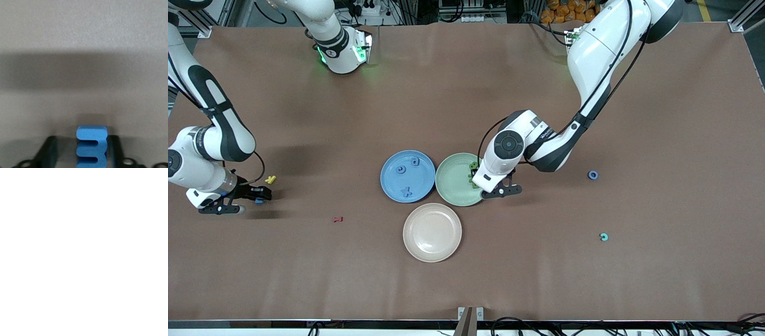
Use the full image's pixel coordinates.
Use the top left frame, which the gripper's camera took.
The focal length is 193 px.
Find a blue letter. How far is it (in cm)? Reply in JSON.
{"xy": [91, 149], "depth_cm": 14.2}
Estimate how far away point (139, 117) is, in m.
0.148
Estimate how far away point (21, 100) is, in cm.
14.6
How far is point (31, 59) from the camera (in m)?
0.143
